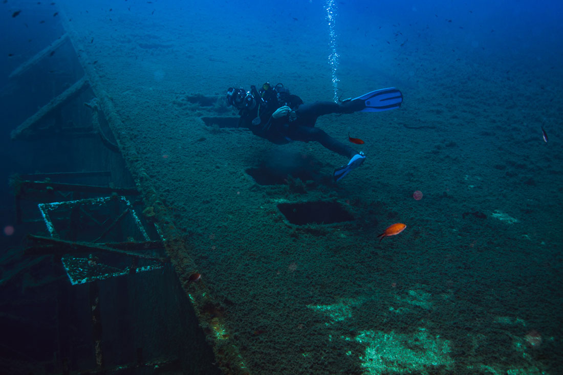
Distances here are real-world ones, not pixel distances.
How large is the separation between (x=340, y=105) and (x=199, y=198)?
3.03 meters

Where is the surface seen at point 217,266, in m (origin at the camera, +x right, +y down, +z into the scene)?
(-0.57, 0.71, 2.46)

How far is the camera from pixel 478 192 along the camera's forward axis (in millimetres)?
4008

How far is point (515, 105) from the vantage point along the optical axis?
676cm

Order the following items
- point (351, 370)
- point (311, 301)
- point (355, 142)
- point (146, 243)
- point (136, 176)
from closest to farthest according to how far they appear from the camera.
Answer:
point (351, 370)
point (311, 301)
point (146, 243)
point (136, 176)
point (355, 142)

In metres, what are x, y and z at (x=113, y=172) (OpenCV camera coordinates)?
(-3.26, -0.29, 5.35)

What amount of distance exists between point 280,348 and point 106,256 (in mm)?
3740

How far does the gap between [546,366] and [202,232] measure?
2858mm

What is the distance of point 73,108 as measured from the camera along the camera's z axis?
802 cm

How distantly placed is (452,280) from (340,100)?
4.87 metres

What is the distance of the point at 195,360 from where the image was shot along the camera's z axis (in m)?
2.08

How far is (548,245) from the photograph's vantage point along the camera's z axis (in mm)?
3096

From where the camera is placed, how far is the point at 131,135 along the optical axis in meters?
4.25

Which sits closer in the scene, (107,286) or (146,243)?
(146,243)

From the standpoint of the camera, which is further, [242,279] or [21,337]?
[21,337]

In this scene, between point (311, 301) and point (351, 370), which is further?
point (311, 301)

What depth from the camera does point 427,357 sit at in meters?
1.86

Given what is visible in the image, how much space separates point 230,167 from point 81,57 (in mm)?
5854

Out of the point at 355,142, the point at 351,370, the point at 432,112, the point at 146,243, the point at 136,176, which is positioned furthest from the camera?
the point at 432,112

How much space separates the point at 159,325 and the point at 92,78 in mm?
5678

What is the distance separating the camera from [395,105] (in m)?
5.29

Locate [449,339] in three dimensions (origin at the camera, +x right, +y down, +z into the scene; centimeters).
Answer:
(121, 110, 199)

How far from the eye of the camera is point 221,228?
292 cm
